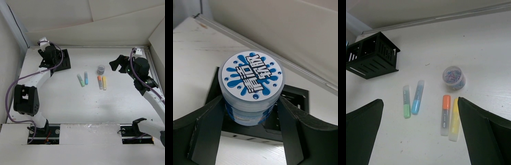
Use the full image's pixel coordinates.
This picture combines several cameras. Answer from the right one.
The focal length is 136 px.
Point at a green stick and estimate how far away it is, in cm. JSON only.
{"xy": [406, 107], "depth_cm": 46.8}
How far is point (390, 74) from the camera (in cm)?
58.2
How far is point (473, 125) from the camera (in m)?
0.102
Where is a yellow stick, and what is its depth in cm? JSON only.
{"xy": [454, 120], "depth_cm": 38.3}
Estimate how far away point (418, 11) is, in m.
0.608
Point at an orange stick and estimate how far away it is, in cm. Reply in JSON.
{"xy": [445, 113], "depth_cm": 40.1}
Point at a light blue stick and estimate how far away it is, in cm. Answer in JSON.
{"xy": [417, 98], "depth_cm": 46.4}
